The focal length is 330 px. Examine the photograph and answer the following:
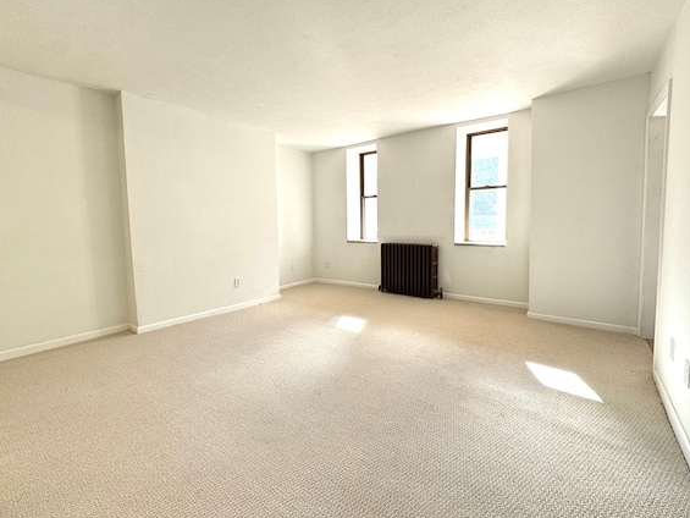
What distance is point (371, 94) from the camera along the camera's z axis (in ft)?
11.2

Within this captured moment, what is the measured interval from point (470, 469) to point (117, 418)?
6.61 ft

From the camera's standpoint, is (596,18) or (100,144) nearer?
(596,18)

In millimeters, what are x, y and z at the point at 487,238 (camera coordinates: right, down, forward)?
(2035, -298, 4672)

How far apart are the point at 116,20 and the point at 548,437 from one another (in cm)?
361

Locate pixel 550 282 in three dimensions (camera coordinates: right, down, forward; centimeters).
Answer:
(231, 26, 372)

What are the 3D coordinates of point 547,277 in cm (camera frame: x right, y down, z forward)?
(229, 21, 373)

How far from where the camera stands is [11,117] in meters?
2.81

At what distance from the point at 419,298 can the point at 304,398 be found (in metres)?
3.07

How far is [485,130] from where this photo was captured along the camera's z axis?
4533 mm

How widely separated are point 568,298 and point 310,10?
3701mm

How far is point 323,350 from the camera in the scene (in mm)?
3029

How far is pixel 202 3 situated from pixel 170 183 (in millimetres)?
2241

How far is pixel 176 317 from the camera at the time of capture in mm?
3852

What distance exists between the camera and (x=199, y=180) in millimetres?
3971

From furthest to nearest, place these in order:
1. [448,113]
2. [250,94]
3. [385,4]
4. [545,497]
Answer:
[448,113], [250,94], [385,4], [545,497]

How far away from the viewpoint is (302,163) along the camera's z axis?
6128 mm

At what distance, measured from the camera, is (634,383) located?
92.2 inches

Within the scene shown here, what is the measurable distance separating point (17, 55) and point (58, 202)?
124 centimetres

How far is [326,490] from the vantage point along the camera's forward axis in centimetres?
145

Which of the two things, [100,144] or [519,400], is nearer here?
[519,400]

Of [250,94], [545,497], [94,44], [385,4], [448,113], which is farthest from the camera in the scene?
[448,113]

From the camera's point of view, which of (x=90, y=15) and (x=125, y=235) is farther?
(x=125, y=235)
